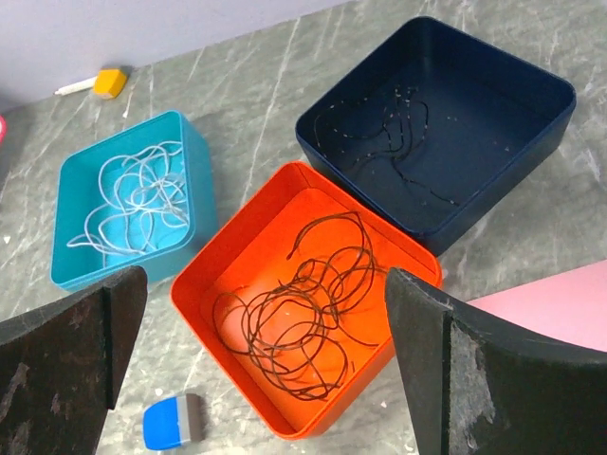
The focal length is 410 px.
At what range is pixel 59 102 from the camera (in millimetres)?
669

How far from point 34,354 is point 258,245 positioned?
1.174 ft

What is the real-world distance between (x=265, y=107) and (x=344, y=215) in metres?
0.194

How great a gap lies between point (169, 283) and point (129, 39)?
0.386m

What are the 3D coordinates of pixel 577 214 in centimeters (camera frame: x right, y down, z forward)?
(23.1, -1.1, 35.9)

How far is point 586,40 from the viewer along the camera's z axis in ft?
1.381

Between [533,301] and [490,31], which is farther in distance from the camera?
[490,31]

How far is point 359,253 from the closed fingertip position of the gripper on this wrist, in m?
0.259

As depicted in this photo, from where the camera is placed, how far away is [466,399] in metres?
0.087

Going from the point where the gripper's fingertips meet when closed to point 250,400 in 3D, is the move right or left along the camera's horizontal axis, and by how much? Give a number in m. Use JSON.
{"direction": "left", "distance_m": 0.029}

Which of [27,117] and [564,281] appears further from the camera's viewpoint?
[27,117]

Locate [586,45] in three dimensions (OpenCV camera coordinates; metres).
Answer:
(0.280, -0.180, 0.419)

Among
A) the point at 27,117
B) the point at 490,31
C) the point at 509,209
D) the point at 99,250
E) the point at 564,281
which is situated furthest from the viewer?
the point at 27,117

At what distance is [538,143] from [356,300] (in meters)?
0.201

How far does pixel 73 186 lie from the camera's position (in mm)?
519

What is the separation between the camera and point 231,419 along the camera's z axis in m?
0.378

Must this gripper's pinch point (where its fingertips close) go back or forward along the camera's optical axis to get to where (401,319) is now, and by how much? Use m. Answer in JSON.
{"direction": "back", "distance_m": 0.020}

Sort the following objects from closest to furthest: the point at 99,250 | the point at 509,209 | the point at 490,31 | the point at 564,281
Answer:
the point at 564,281 → the point at 509,209 → the point at 490,31 → the point at 99,250

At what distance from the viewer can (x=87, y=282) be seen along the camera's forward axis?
43.5 cm

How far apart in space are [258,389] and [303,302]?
88mm

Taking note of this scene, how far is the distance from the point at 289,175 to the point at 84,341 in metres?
0.330

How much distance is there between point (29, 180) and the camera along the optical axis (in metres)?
0.612

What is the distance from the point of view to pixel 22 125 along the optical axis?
680 millimetres

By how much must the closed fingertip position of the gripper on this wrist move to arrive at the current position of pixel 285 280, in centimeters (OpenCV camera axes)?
(-0.4, 3.5, 26.4)

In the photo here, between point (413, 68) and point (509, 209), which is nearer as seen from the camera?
point (509, 209)

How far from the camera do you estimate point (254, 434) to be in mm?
366

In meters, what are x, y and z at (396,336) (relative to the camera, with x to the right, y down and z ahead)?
(0.030, 0.035, 0.136)
